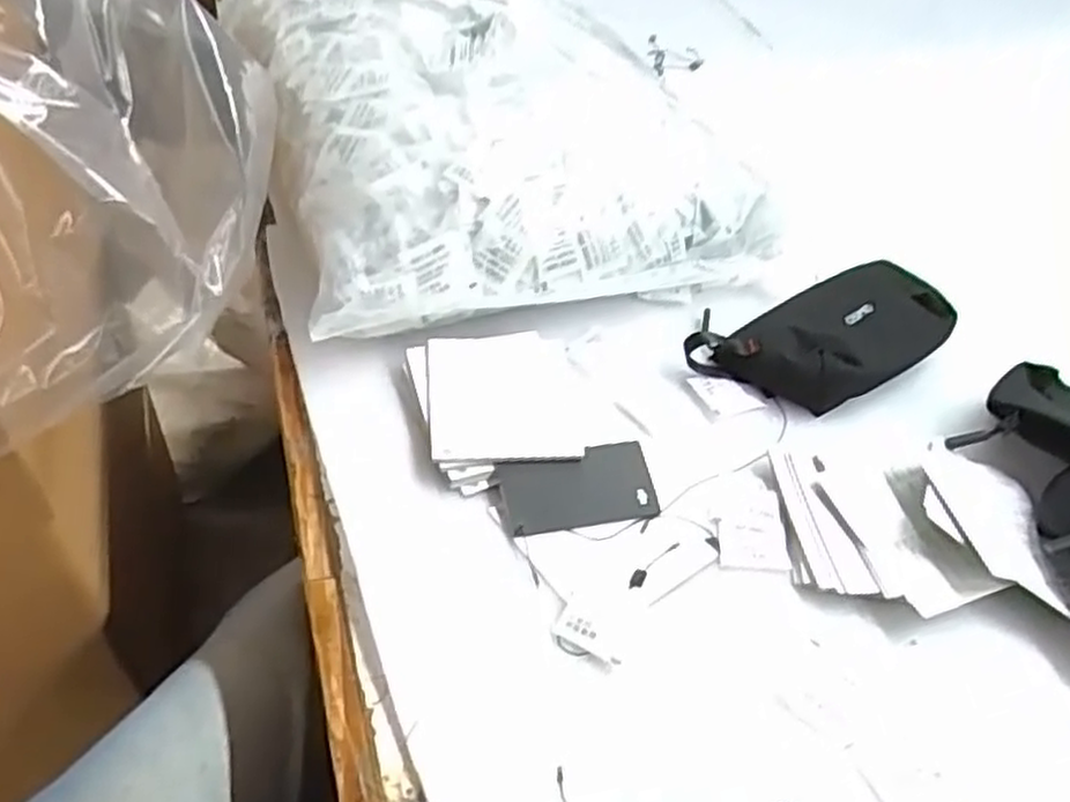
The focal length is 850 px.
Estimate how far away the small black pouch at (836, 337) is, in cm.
61.0
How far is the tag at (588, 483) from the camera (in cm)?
50.9
